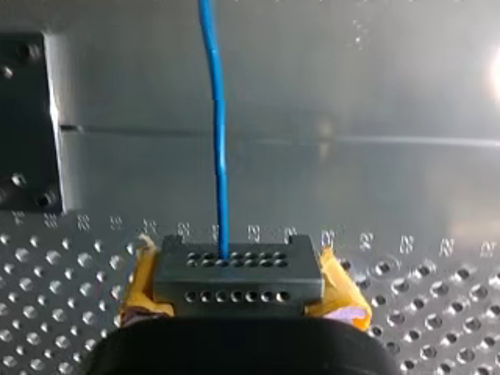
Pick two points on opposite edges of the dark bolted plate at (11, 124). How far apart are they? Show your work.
True span ~ 9.5 cm
Edges: (4, 34), (20, 209)
Apparent span = sqrt((20 - 4)**2 + (209 - 34)**2) = 176 px
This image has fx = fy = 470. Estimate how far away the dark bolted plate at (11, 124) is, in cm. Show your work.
Distance from the camera = focal length * true span / apparent span = 470 * 9.5 / 176 = 25.4 cm
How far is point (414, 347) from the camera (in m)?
0.27
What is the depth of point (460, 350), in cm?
26.1
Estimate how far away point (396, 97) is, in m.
0.23
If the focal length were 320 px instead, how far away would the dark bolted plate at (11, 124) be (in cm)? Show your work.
Distance from the camera = focal length * true span / apparent span = 320 * 9.5 / 176 = 17.3 cm
